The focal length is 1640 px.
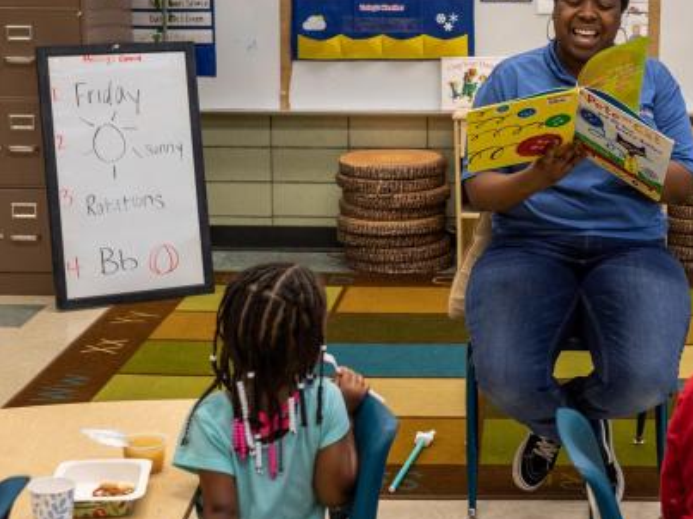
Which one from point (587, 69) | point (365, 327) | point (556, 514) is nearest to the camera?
point (587, 69)

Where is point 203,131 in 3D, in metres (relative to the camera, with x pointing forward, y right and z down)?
(7.29, -0.62, -0.56)

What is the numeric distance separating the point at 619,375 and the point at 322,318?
4.91 feet

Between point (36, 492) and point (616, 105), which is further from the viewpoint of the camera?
point (616, 105)

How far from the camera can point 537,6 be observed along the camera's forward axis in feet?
22.4

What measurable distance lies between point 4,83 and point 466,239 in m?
1.92

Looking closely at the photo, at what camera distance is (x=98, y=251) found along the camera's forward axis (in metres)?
6.28

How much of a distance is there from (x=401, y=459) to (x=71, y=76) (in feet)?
7.51

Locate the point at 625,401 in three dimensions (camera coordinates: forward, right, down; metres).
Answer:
(3.91, 0.67, 0.34)

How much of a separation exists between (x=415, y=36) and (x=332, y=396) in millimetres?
4472

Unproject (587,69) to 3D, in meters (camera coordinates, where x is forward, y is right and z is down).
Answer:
(3.48, 0.51, -0.41)

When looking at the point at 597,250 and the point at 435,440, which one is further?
the point at 435,440

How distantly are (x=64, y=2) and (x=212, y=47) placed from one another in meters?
0.86

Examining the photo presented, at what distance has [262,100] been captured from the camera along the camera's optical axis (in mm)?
7092

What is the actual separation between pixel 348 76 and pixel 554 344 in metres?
3.21

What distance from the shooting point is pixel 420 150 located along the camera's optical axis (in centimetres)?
703

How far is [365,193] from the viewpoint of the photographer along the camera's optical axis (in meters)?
6.75

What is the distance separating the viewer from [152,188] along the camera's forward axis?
20.6ft

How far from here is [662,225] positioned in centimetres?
415

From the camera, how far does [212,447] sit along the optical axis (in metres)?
2.54

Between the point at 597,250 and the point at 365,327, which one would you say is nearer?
the point at 597,250

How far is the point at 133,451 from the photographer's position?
2.73 m

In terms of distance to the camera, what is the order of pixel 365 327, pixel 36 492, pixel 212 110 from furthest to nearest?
pixel 212 110 > pixel 365 327 > pixel 36 492
